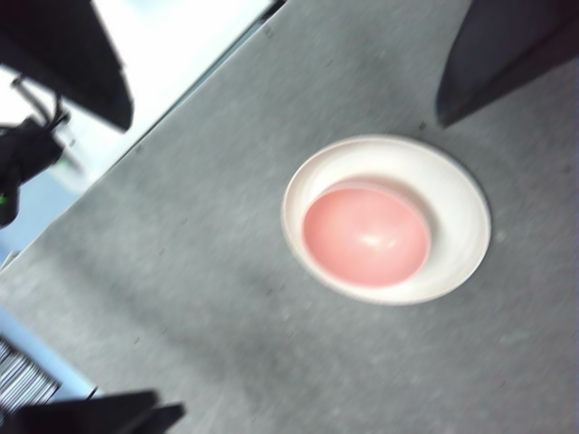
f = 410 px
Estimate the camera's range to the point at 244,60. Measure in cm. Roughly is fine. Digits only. 39
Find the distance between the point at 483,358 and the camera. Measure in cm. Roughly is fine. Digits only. 50
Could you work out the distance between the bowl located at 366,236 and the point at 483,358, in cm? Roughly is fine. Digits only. 22
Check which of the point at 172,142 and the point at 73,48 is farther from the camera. point at 172,142
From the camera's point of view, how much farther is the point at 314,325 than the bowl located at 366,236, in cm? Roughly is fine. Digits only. 12
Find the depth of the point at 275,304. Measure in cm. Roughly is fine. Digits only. 57
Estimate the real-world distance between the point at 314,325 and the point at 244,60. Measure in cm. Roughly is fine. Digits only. 36
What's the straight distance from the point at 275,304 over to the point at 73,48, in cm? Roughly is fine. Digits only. 50
